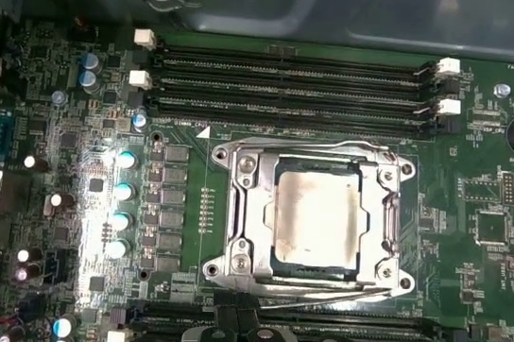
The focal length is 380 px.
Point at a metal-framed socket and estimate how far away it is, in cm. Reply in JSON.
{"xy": [238, 217], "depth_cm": 18.0}
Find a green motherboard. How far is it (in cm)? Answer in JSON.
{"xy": [184, 179], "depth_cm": 18.3}
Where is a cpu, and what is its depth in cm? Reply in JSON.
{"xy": [317, 217], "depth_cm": 17.8}
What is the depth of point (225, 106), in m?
0.191
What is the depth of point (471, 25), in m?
0.173
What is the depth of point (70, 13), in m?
0.178
